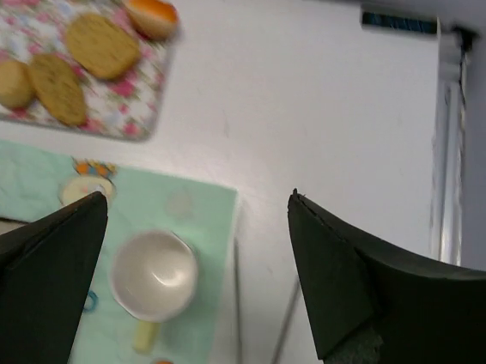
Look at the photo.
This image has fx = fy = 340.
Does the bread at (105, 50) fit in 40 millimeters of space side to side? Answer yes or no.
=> no
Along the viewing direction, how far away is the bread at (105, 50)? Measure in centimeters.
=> 46.6 centimeters or so.
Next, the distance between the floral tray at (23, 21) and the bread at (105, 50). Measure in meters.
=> Roughly 0.160 meters in a straight line.
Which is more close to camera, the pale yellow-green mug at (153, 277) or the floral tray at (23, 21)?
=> I'd say the pale yellow-green mug.
